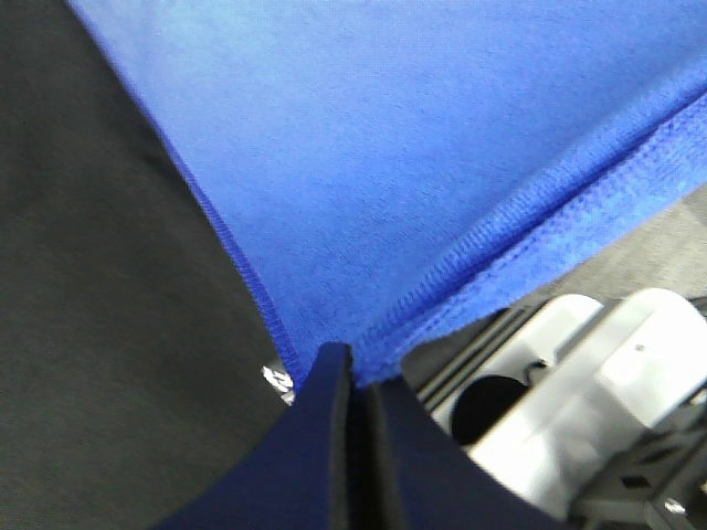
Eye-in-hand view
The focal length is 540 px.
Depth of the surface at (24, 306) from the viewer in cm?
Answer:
Roughly 37.9 centimetres.
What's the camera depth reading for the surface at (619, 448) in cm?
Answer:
Estimated at 62.1 centimetres.
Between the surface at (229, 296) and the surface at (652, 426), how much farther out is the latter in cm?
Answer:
by 22.5 centimetres
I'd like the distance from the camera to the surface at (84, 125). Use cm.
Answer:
Roughly 40.1 centimetres.
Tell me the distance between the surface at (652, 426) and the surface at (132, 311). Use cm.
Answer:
I'd say 57.4 centimetres.
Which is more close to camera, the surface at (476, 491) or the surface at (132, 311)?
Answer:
The surface at (476, 491), it seems.
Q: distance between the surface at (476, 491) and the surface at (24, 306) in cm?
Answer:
The distance is about 39.4 centimetres.
